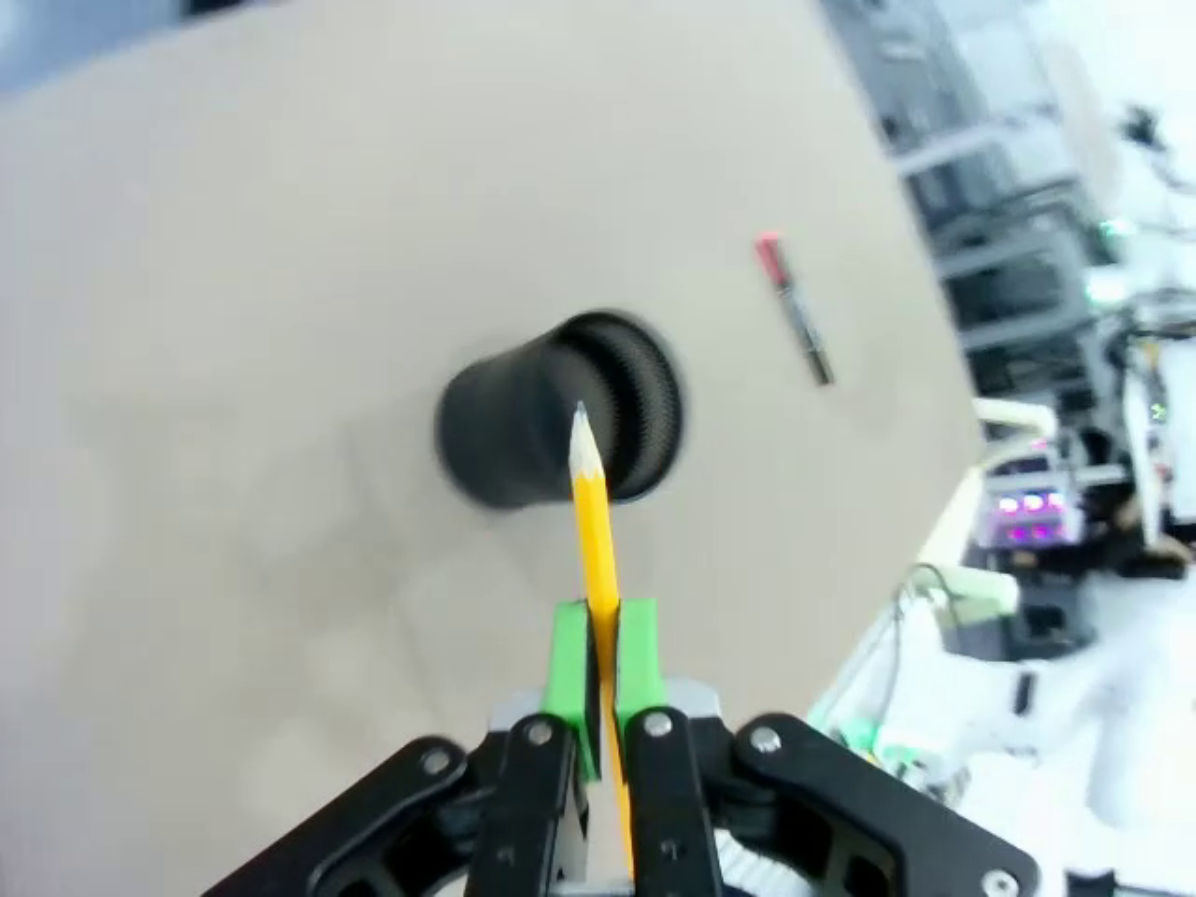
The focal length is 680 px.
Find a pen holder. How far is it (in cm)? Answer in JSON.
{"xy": [505, 415], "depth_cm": 28.2}
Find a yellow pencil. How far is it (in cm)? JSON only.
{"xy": [591, 505], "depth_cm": 14.1}
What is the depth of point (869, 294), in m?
0.594
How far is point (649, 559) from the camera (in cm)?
41.7
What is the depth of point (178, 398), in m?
0.267
